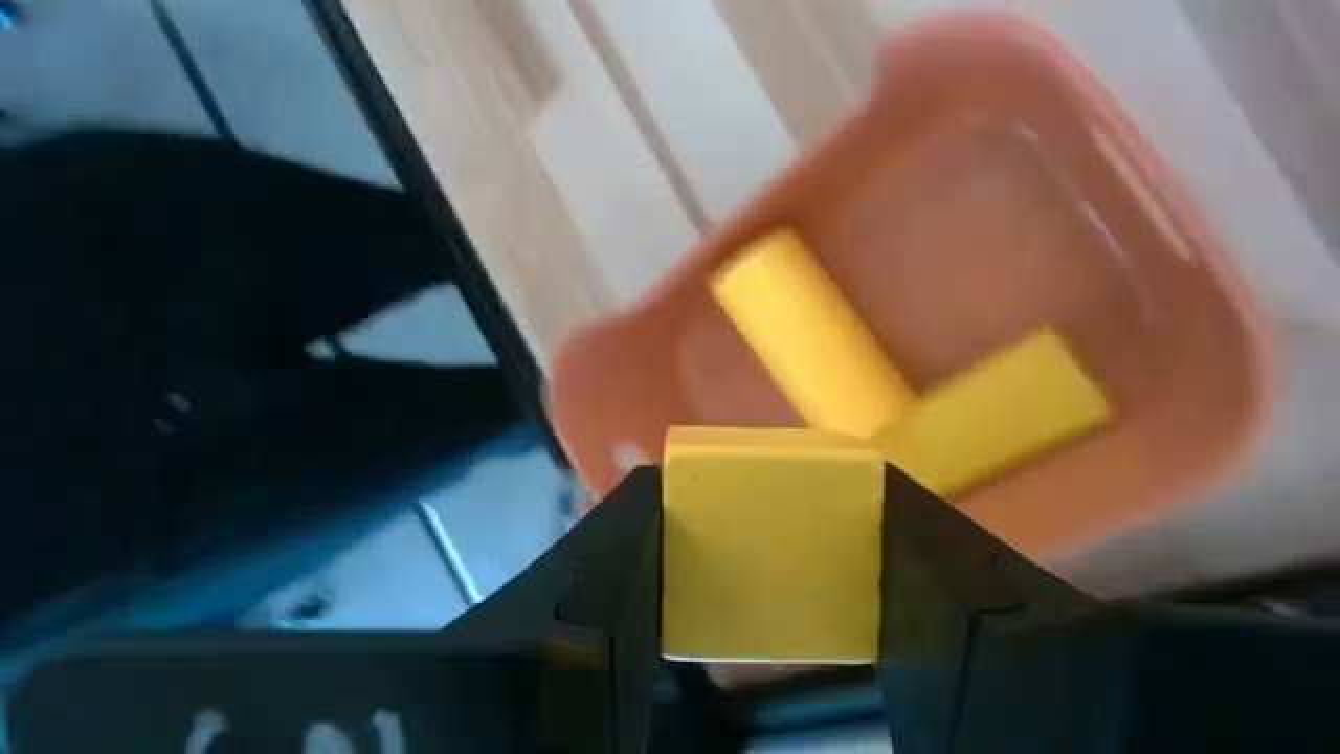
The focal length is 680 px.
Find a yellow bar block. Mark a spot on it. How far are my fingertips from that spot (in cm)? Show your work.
Where the fingertips would meet: pixel (739, 499), depth ~ 10.9 cm
Yellow bar block: pixel (1016, 407), depth ~ 17.5 cm
Forward = object depth - fingertip depth = 17.5 - 10.9 = 6.6 cm
Right of the fingertips ~ 7.9 cm
Down from the fingertips ~ -1.2 cm
Total distance = sqrt(forward**2 + right**2 + down**2) = sqrt(6.6**2 + 7.9**2 + (-1.2)**2) = 10.4 cm
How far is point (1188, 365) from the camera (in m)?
0.17
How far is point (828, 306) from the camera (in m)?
0.19
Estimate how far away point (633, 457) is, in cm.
22.4
